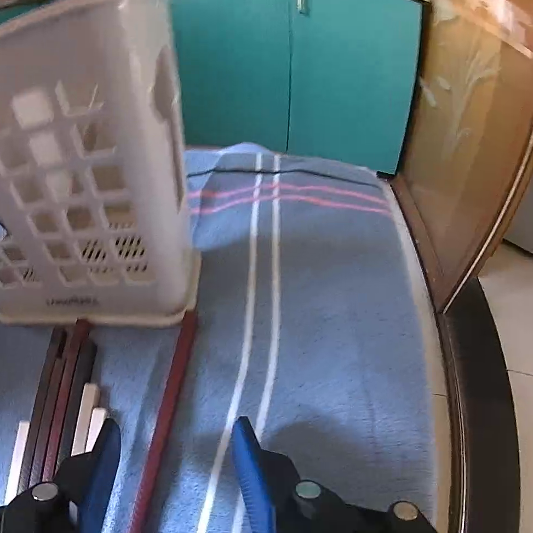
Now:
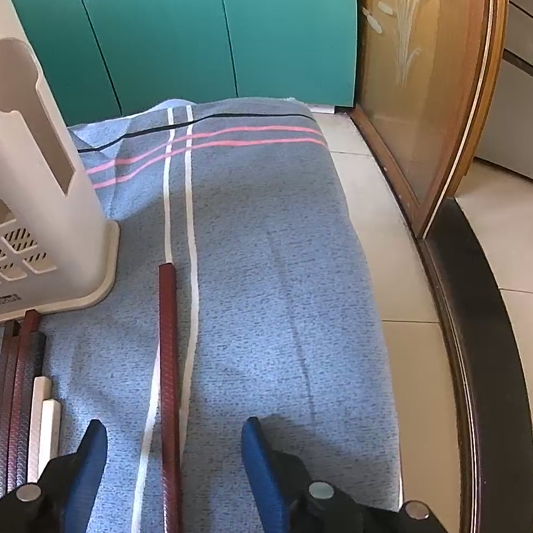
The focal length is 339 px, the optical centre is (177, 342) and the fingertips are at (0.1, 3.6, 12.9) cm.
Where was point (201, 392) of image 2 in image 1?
[275, 424]
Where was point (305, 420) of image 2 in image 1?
[369, 458]
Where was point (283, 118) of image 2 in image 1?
[360, 185]
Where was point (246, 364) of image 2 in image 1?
[318, 402]
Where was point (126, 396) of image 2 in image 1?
[202, 420]
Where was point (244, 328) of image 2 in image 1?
[319, 371]
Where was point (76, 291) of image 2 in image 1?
[158, 310]
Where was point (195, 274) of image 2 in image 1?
[277, 315]
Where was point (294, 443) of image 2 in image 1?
[358, 478]
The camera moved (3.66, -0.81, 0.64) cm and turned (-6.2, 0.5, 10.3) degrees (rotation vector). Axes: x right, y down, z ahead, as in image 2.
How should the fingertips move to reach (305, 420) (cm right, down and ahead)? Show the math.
Same point in image 1: (369, 458)
Lens distortion: too large to triangulate
Depth: about 11.6 cm
Right of the camera: about 4.7 cm
Down from the camera: about 2.9 cm
Offset = (right, down, depth) - fingertips = (4.7, 2.9, 11.6) - (0.1, 3.6, 12.9) = (4.6, -0.7, -1.3) cm
Is that point where the fingertips would close? maybe
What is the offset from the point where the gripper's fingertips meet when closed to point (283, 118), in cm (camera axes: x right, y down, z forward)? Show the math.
Same point in image 1: (360, 185)
Lens distortion: too large to triangulate
Depth: about 18.6 cm
Right of the camera: about 7.3 cm
Down from the camera: about -15.3 cm
Offset = (right, down, depth) - fingertips = (7.3, -15.3, 18.6) - (0.1, 3.6, 12.9) = (7.2, -18.9, 5.7) cm
Is that point where the fingertips would close? no
